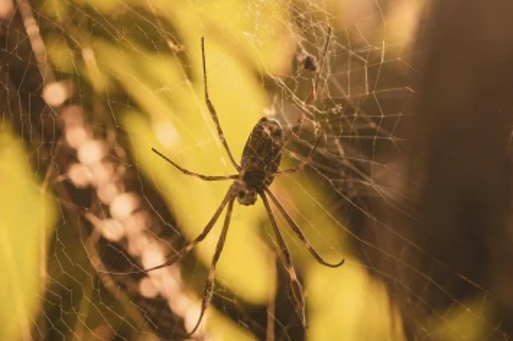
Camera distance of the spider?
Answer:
270 mm
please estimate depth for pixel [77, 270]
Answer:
274 mm
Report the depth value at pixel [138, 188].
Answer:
276 mm
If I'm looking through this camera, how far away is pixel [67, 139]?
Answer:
276 mm
